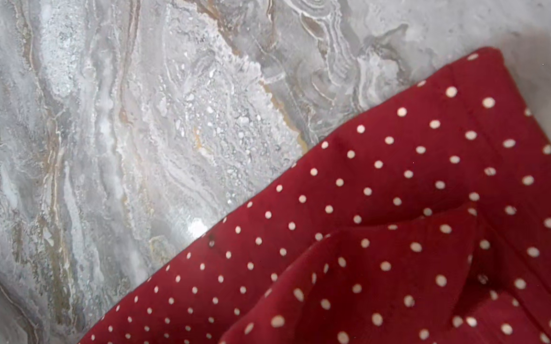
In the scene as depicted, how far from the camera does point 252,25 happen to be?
0.17 m

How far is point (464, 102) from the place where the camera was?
0.13 meters

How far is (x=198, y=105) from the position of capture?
185mm

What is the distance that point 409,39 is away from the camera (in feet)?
0.47

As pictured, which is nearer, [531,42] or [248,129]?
[531,42]

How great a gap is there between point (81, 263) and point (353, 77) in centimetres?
21.8

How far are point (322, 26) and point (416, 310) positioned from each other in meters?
0.12

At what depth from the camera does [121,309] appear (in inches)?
7.50

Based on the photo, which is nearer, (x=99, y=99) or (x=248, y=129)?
(x=248, y=129)

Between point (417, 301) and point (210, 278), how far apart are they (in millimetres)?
100

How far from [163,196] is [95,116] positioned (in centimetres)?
7.8

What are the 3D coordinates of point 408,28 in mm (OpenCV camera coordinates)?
(58, -59, 142)

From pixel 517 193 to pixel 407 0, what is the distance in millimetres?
86

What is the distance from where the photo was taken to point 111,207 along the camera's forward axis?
0.704 feet

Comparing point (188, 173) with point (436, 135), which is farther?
point (188, 173)

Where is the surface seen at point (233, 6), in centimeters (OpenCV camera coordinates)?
(-2.3, -8.4, 17.5)

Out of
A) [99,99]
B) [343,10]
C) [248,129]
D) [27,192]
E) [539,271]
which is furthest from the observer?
[27,192]

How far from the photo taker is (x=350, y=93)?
15.2 cm

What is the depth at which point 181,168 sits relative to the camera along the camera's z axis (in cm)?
19.1

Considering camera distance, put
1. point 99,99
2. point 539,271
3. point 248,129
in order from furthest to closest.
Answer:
point 99,99
point 248,129
point 539,271

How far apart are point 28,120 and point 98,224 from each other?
106 millimetres

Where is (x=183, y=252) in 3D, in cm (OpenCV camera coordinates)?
(-5.1, 4.2, 17.7)

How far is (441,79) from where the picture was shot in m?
0.13
